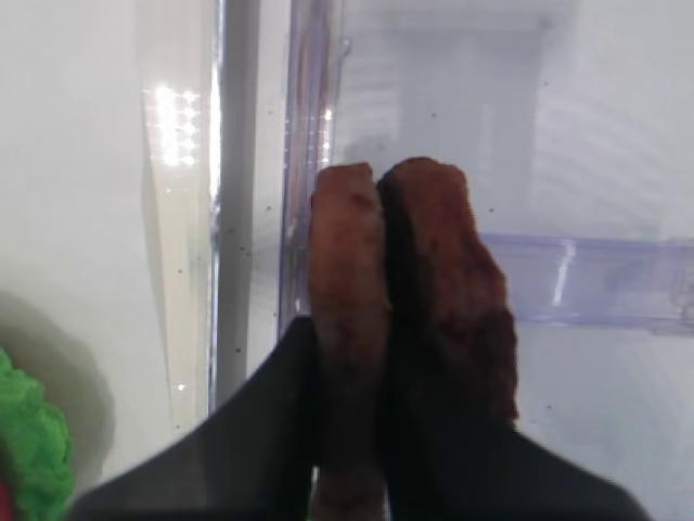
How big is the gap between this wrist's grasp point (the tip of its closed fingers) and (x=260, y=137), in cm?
8.7

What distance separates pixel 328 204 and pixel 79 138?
0.113 meters

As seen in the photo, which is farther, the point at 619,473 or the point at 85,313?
the point at 619,473

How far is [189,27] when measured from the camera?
16.7cm

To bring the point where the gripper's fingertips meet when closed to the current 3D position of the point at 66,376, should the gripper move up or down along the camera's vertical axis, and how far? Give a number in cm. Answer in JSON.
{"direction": "down", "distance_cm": 2.2}

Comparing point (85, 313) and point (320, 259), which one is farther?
point (85, 313)

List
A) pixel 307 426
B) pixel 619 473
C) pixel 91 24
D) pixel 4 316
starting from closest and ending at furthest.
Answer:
pixel 307 426
pixel 91 24
pixel 4 316
pixel 619 473

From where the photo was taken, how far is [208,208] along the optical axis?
7.16 inches

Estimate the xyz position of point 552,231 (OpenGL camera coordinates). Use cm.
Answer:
(7.4, 0.4, -19.4)

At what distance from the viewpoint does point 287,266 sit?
7.50 inches

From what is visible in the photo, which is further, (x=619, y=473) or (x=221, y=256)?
(x=619, y=473)

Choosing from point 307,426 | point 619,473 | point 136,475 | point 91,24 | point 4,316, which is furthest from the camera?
point 619,473

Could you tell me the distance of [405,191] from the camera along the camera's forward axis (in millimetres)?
118

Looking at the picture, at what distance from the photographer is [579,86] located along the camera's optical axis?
0.594ft

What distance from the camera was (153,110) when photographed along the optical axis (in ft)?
0.565

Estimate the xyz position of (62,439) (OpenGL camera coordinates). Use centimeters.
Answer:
(-9.3, -6.3, -17.3)

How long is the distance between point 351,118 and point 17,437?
15.1 centimetres

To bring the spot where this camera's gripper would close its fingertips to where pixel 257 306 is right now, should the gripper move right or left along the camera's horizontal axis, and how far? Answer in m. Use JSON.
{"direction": "left", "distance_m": 0.033}

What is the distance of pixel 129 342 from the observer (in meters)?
0.191

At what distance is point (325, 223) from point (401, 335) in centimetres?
2.8

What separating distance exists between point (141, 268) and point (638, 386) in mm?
197

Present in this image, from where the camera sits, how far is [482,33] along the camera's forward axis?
6.87 inches

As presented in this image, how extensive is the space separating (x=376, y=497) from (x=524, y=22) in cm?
15.0

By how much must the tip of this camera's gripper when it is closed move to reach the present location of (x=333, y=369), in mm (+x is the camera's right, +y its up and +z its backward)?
(-3, 3, 28)

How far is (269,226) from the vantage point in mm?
186

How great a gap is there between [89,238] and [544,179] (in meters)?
0.159

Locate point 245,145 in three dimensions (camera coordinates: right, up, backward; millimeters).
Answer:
(-35, 33, -178)
